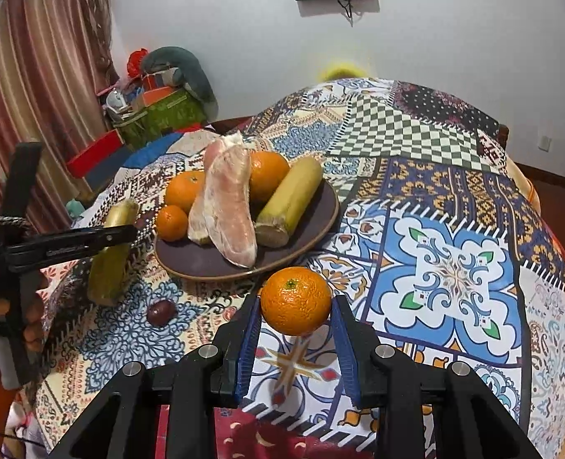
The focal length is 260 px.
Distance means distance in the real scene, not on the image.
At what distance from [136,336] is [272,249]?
14.2 cm

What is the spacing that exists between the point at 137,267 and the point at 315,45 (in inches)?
54.36

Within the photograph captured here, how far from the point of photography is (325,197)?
250 mm

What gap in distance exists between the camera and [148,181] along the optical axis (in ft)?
1.31

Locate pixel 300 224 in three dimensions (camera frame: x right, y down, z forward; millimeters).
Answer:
(17, -5, 234)

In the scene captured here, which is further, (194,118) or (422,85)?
(194,118)

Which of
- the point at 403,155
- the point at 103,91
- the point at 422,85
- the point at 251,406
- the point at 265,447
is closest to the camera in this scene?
the point at 265,447

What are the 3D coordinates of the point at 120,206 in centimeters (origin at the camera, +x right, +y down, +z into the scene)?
(-17.4, -2.6, 23.6)

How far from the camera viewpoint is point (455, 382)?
52mm

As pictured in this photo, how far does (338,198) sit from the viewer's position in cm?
26.5

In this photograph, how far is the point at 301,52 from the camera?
116.6 cm

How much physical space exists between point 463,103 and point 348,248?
49.8 centimetres

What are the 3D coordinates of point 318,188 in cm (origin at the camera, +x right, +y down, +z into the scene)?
(3.8, -4.4, 26.9)

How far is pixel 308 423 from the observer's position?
11.2 cm

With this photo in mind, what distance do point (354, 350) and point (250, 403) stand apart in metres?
0.09

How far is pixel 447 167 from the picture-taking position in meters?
0.28

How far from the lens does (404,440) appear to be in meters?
0.04

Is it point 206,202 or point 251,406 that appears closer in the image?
point 251,406

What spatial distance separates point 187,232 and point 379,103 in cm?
38.5

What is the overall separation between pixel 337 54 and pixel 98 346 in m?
1.46

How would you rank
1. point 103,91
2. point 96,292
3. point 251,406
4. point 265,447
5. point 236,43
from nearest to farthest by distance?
point 265,447 → point 251,406 → point 96,292 → point 236,43 → point 103,91

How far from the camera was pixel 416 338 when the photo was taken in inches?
5.23

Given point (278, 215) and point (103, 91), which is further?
point (103, 91)
